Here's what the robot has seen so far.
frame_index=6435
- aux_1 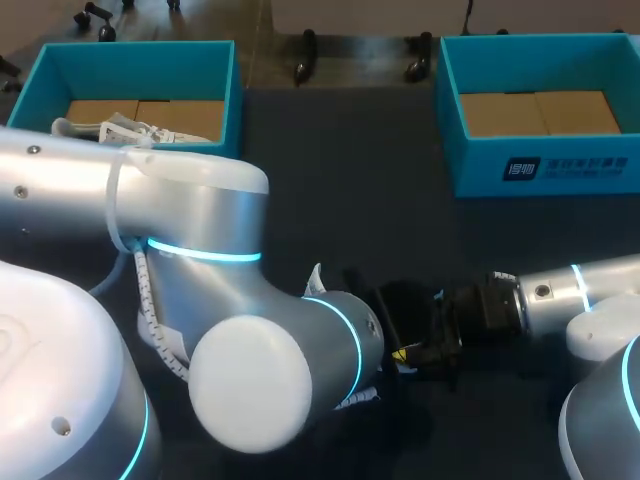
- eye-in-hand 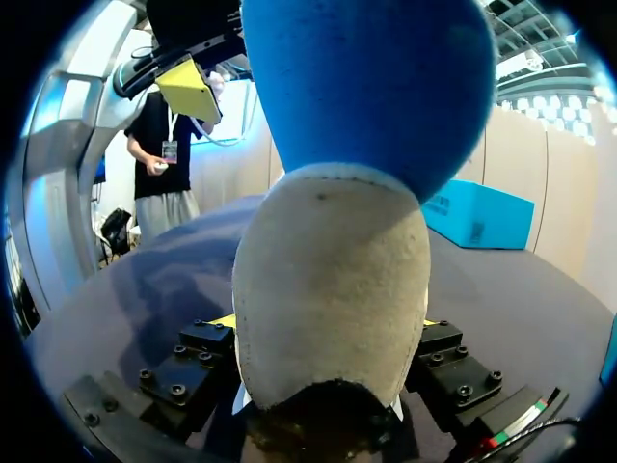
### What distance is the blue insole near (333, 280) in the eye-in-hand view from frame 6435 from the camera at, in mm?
52 mm.

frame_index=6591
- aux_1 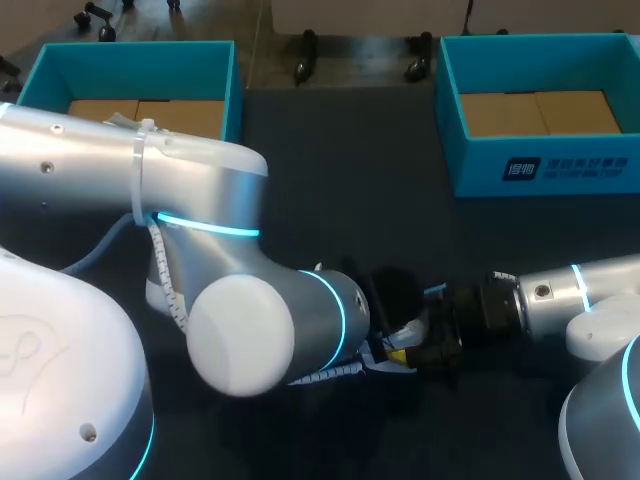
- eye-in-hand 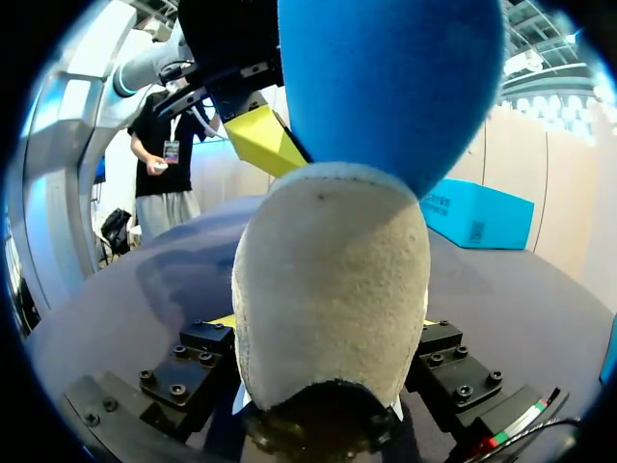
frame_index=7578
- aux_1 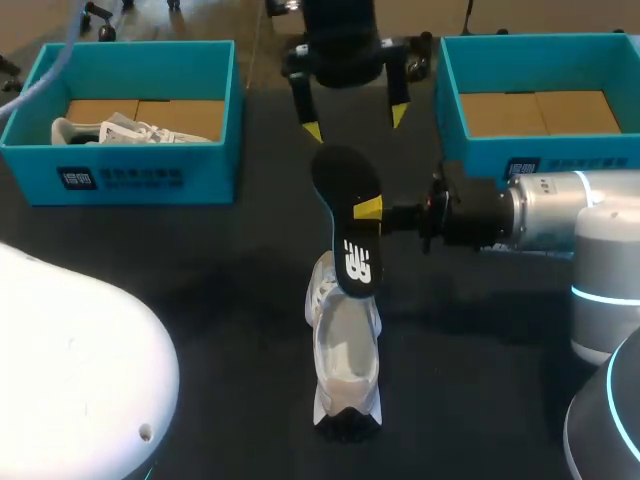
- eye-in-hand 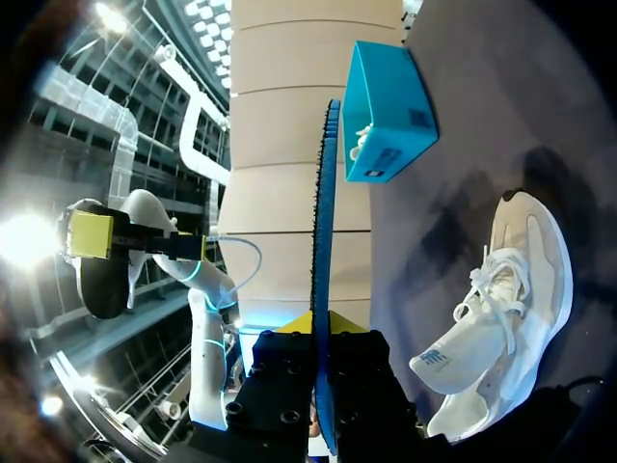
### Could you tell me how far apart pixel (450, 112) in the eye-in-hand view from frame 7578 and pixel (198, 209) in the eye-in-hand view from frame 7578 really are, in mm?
7667 mm.

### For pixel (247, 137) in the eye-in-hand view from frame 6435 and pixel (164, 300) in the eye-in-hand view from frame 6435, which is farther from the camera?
Pixel (247, 137) in the eye-in-hand view from frame 6435.

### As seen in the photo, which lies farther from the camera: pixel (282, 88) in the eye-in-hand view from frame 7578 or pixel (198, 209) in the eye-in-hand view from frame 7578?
Pixel (198, 209) in the eye-in-hand view from frame 7578.

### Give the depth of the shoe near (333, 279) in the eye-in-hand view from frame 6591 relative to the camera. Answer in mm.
50 mm.

